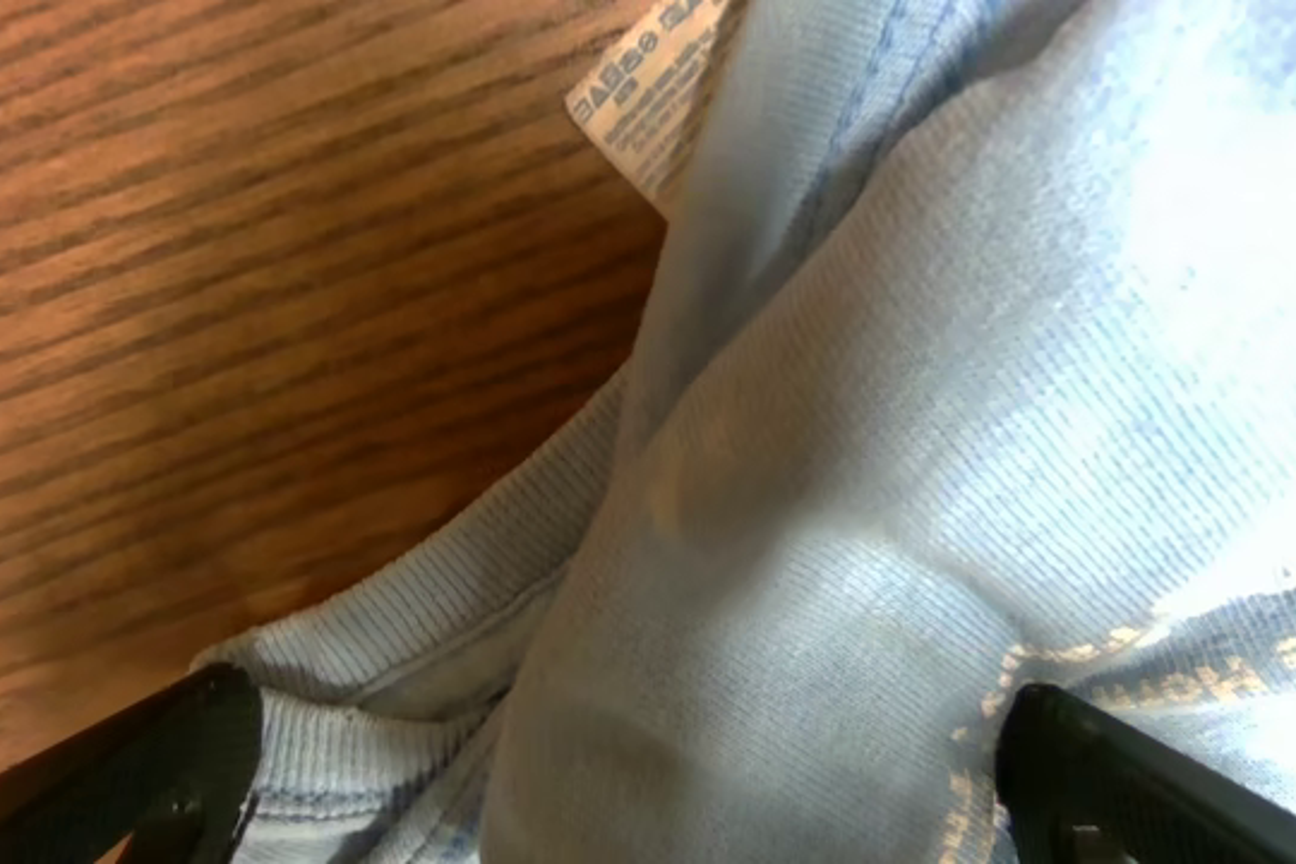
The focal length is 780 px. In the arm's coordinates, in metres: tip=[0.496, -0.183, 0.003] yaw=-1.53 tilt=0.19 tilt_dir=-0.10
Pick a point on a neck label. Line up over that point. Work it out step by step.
Neck label: at (656, 70)
Spot straight below the gripper: (626, 710)
Error right in the image: about 0.003 m
Error up in the image: about 0.073 m
Image right, in the arm's axes = (cos(yaw), sin(yaw)) = (cos(-1.53), sin(-1.53)) = (0.041, -0.999)
Image up, in the arm's axes = (-sin(yaw), cos(yaw)) = (0.999, 0.041)
Move = error right * image right + error up * image up = 0.003 * (0.041, -0.999) + 0.073 * (0.999, 0.041) = (0.073, 0.000) m
Goal = tip + move = (0.496, -0.183) + (0.073, 0.000) = (0.569, -0.183) m
Distance to move = sqrt(0.073^2 + 0.000^2) = 0.073 m
Already lined up (within 0.02 m)? 0.073 >= 0.02, so no
